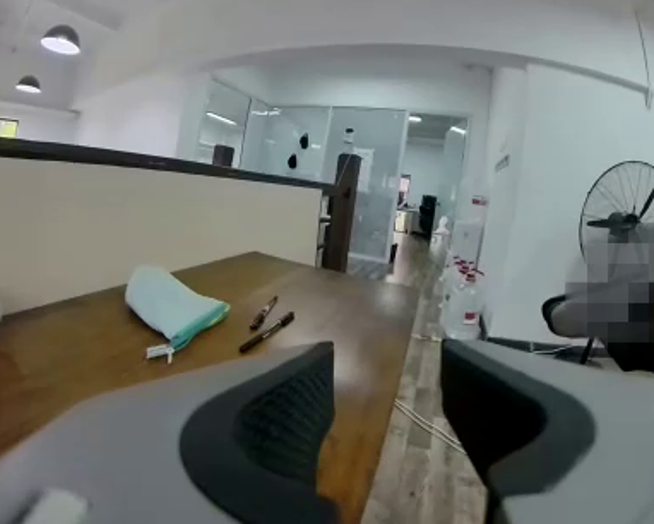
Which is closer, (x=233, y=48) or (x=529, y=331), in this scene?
(x=529, y=331)

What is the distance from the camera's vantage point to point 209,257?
78.1 cm

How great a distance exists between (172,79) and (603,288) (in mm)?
4185

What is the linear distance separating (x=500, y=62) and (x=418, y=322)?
2207 millimetres

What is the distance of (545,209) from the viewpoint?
1.291m

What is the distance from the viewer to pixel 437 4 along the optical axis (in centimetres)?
120.6

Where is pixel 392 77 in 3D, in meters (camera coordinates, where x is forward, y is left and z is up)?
(3.061, -0.841, 2.664)

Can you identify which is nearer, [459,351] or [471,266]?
[459,351]

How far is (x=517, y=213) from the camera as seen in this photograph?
54.61 inches

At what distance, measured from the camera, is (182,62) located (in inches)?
96.08

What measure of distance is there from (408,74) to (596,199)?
3166mm

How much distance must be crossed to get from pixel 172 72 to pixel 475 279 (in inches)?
162.65

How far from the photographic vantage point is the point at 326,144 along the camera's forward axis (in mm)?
3836

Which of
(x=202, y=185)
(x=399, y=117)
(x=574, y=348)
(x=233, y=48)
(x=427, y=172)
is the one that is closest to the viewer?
(x=202, y=185)

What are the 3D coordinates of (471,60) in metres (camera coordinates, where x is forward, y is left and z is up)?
(1.356, -1.020, 1.513)

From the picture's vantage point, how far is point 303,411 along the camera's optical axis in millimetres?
102

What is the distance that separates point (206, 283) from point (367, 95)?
375.8 cm

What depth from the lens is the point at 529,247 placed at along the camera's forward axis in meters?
1.396

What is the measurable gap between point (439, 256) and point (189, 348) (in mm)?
3855

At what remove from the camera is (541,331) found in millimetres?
1474

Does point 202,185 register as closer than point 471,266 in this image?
Yes

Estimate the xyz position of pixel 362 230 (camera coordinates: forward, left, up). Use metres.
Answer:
(3.885, -0.521, 0.477)

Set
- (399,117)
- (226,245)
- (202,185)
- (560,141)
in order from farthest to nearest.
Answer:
(399,117)
(560,141)
(226,245)
(202,185)
